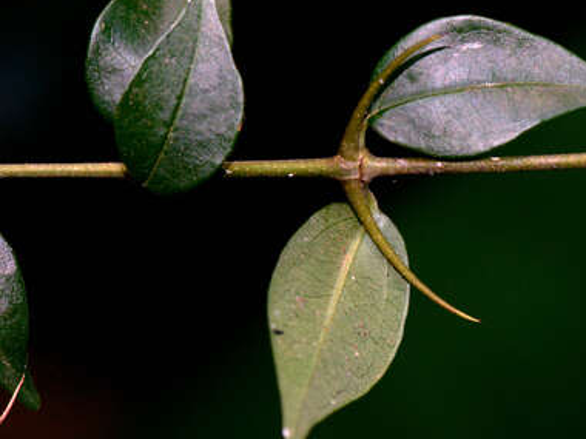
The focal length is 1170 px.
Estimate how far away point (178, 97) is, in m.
0.18
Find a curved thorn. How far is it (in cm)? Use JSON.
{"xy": [387, 248], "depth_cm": 18.5}
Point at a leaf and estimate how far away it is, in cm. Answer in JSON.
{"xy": [481, 87], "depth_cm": 18.5}
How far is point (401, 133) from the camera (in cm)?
18.6
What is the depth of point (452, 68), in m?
0.19
